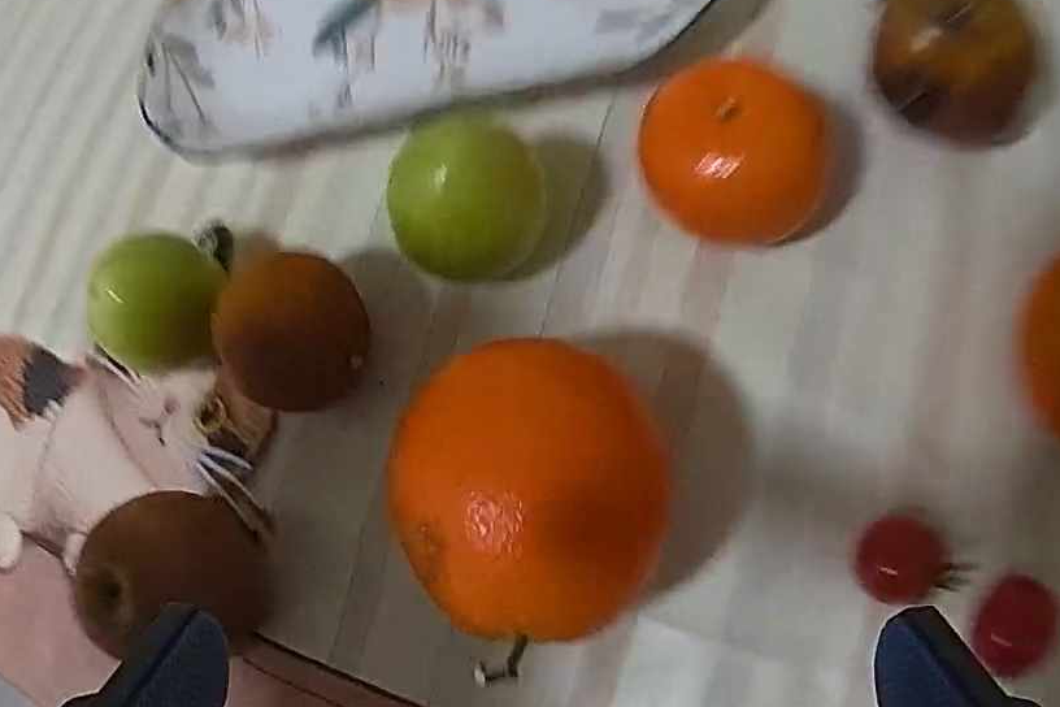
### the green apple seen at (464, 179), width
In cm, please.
4.9 cm

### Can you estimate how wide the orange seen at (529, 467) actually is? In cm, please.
7.3 cm

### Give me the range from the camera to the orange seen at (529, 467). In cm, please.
19.3 cm

